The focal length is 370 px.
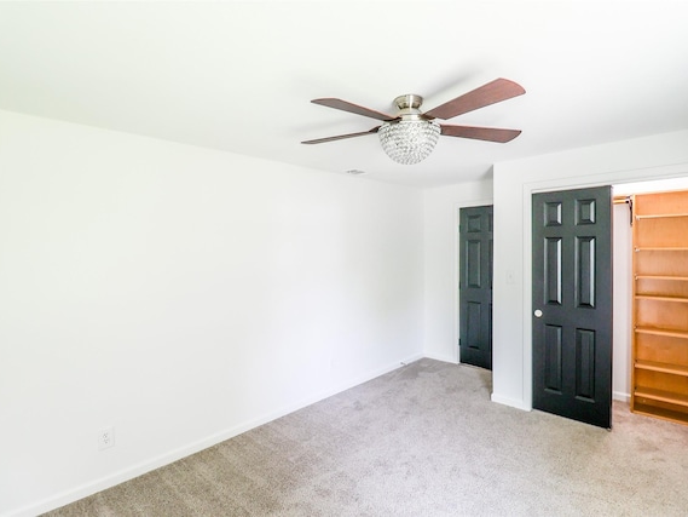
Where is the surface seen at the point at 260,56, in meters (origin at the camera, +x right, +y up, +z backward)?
(-0.35, 0.84, -1.57)

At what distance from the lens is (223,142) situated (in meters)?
2.77

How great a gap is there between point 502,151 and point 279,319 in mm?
2423

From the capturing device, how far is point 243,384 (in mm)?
3144

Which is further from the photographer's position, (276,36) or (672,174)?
(672,174)

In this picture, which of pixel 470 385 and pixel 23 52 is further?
pixel 470 385

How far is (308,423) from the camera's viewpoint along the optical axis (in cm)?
326

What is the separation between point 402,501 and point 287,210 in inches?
95.6

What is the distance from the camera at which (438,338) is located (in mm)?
4978

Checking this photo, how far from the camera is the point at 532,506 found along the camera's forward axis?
215cm

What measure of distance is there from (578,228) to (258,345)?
2911mm

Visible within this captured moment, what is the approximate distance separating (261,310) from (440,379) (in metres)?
2.24

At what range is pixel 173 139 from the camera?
8.82 ft

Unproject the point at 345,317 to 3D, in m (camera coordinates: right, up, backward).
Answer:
(0.02, -0.64, -4.04)

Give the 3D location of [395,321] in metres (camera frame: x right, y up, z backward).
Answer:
(0.65, -0.79, -4.67)

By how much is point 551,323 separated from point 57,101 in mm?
3886

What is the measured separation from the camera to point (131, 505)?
2.26 meters

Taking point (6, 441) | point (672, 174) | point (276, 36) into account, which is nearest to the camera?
point (276, 36)

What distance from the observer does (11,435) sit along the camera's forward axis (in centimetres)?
213

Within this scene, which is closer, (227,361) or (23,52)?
(23,52)

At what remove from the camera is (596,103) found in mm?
2086

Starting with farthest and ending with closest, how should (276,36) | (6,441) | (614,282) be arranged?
(614,282) > (6,441) > (276,36)

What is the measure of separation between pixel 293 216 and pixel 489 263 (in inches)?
99.4
